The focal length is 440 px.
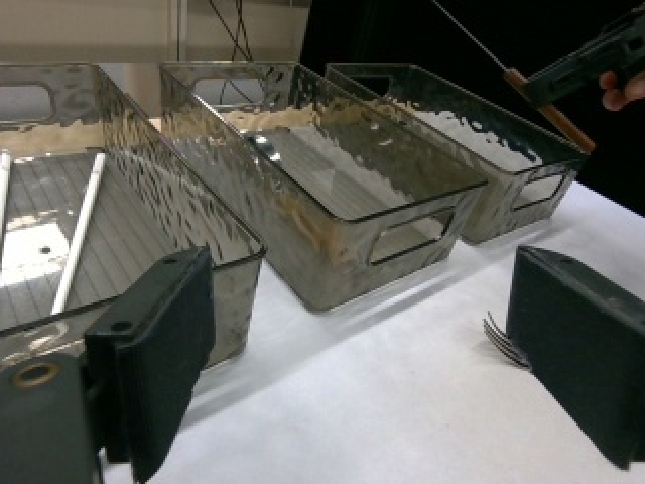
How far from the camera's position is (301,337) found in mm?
271

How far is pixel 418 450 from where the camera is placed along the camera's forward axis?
8.89 inches

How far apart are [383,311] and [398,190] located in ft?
0.455

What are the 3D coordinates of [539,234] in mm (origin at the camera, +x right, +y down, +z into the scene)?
(218, -7, 437)

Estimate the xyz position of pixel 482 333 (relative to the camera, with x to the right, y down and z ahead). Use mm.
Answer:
(113, 65, 306)

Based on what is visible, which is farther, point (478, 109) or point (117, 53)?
point (117, 53)

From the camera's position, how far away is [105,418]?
66 millimetres

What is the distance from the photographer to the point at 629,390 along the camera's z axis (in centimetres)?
6.9

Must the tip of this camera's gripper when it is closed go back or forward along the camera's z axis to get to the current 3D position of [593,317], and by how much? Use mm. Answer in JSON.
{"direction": "back", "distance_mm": 38}

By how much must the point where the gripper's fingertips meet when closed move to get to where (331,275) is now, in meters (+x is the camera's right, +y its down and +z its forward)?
(-0.005, 0.013, 0.155)

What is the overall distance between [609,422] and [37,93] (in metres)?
0.408

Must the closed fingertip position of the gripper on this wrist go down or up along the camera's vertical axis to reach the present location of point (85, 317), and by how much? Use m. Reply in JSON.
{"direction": "down", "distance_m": 0.020}

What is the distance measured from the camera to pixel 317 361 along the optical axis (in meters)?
0.258

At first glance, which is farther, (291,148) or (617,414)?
(291,148)

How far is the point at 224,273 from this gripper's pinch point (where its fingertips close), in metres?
0.099

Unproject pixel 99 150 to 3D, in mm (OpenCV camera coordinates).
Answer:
(-196, -81, 386)

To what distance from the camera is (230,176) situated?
12.92 inches

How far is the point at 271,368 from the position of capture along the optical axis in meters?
0.248

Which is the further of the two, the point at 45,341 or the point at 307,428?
the point at 307,428

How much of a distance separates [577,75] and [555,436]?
0.264 metres

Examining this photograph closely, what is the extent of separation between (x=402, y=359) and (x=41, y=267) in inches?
9.03

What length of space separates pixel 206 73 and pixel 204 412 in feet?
1.050

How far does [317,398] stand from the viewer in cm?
23.9

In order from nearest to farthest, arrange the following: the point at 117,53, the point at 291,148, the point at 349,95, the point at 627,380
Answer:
the point at 627,380
the point at 349,95
the point at 291,148
the point at 117,53

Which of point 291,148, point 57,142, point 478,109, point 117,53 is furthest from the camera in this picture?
point 117,53

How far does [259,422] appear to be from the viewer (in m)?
0.221

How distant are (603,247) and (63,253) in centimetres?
48.5
